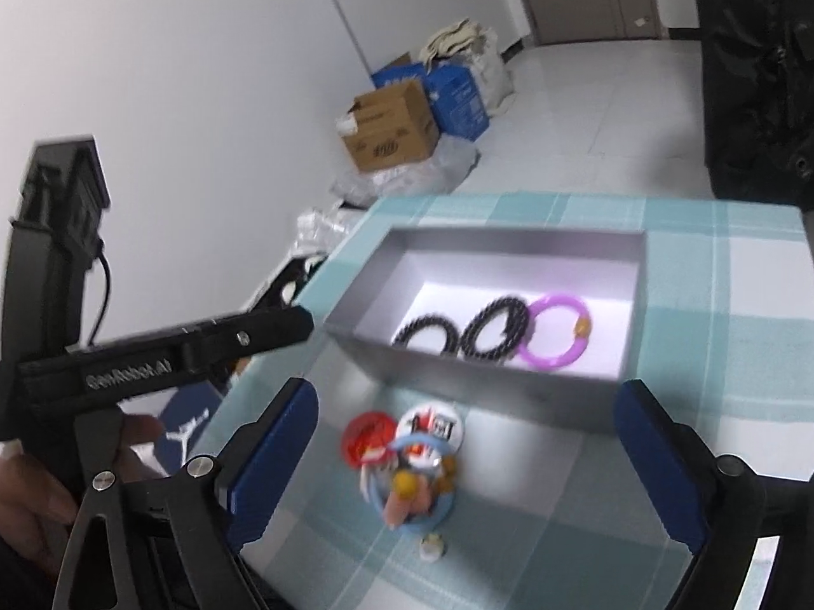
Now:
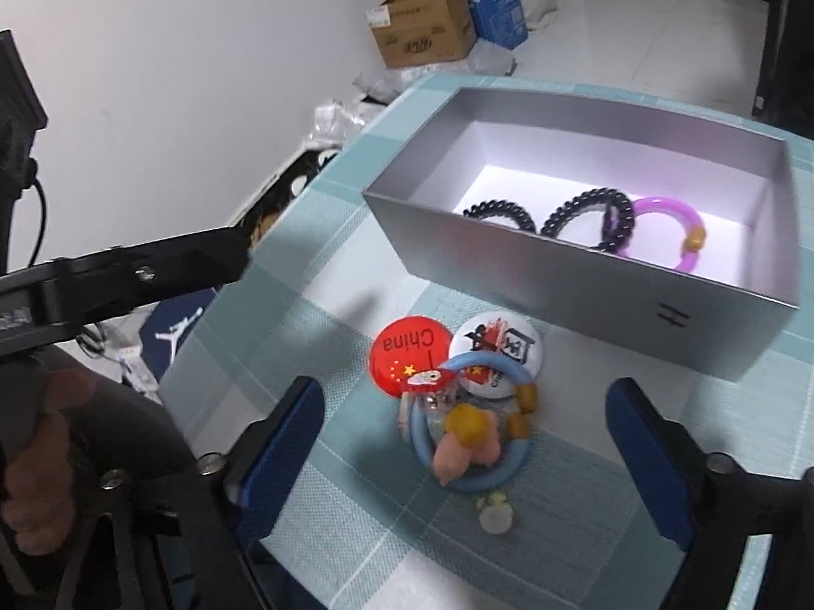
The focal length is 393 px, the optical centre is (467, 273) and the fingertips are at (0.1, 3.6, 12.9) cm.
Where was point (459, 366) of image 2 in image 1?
[400, 445]
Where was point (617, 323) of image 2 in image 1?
[508, 405]
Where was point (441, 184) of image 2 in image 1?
[382, 310]
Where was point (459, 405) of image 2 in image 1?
[399, 472]
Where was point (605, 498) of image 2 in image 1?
[513, 535]
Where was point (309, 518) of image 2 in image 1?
[304, 561]
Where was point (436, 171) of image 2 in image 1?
[376, 302]
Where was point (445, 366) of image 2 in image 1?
[391, 445]
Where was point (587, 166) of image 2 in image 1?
[497, 278]
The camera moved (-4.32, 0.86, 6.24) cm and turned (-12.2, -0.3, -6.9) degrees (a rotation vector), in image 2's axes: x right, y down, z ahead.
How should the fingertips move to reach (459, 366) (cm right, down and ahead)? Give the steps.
Same point in image 1: (400, 445)
Lens distortion: too large to triangulate
Estimated depth ~ 16.6 cm
Right of the camera = (x - centre x) * depth / focal length = (459 - 467) * 16.6 / 393 = -0.3 cm
Down from the camera = (y - centre y) * depth / focal length = (366 - 273) * 16.6 / 393 = 3.9 cm
Offset = (right, down, depth) - fingertips = (-0.3, 3.9, 16.6) - (0.1, 3.6, 12.9) = (-0.4, 0.3, 3.7) cm
Between the fingers? no
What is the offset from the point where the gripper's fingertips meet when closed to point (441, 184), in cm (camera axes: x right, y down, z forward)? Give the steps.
Same point in image 1: (382, 310)
Lens distortion: small
Without the rotation = (382, 310) rotated by (12.2, 0.3, 6.9) degrees = (385, 216)
Shift in x = 385 - 441 = -56 px
Pixels from centre = 385 - 467 = -82 px
Depth = (focal length * move right - pixels from centre * move ahead) / shift = (393 * (-4.32) - (-82) * 6.24) / (-56) = (-1697.76 - (-511.68)) / (-56) = -1186.08 / (-56) = 21.2 cm
Right of the camera = (x - centre x) * depth / focal length = (441 - 467) * 21.2 / 393 = -1.4 cm
Down from the camera = (y - centre y) * depth / focal length = (184 - 273) * 21.2 / 393 = -4.8 cm
Offset = (right, down, depth) - fingertips = (-1.4, -4.8, 21.2) - (0.1, 3.6, 12.9) = (-1.5, -8.4, 8.3) cm
Between the fingers? no
